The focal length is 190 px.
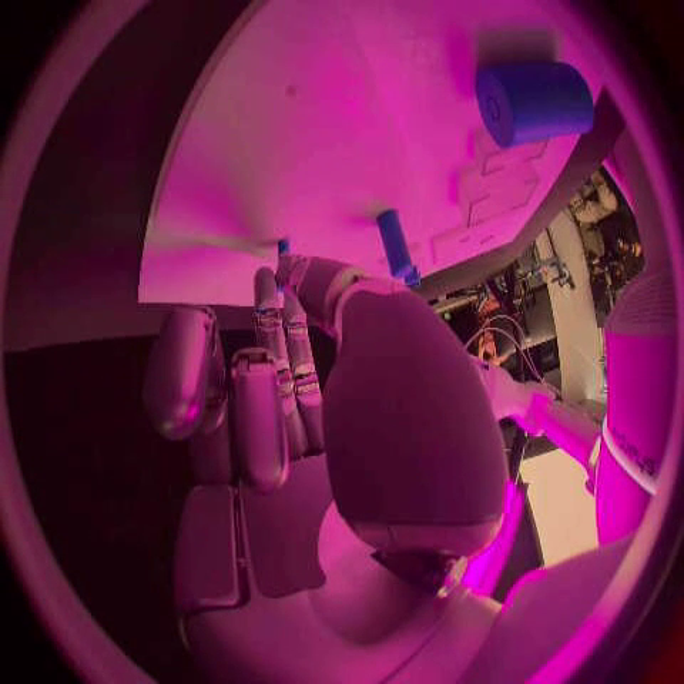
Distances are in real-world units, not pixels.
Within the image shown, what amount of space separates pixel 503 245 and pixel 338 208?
0.37m

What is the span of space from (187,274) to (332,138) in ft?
0.42

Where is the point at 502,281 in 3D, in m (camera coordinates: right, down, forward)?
(0.620, -0.180, 0.553)

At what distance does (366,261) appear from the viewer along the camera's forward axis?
207 millimetres

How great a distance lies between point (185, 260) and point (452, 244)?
288 millimetres

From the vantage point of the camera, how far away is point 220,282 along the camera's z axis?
152mm

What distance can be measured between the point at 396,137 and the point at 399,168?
2.2 cm

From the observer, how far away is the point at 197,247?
9.9cm

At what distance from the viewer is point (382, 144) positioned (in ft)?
0.26

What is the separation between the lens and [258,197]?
8.8 cm

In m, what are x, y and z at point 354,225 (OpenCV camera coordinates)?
(0.013, -0.073, 0.142)

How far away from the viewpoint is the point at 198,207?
0.07 meters

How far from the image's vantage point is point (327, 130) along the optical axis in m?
0.07

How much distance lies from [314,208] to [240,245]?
55 millimetres

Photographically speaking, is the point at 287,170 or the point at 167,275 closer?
the point at 287,170

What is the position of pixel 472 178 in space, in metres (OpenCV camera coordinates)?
(0.104, -0.100, 0.106)

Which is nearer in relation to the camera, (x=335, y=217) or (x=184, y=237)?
(x=184, y=237)

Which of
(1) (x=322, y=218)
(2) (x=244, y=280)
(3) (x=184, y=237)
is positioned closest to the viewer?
(3) (x=184, y=237)

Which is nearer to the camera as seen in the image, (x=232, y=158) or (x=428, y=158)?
(x=232, y=158)

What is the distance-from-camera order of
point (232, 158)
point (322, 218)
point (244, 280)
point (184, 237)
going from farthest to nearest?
1. point (244, 280)
2. point (322, 218)
3. point (184, 237)
4. point (232, 158)

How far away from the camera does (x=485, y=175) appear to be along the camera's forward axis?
0.324 feet

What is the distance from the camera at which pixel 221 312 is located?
0.22 metres

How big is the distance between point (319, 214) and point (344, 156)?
41 mm
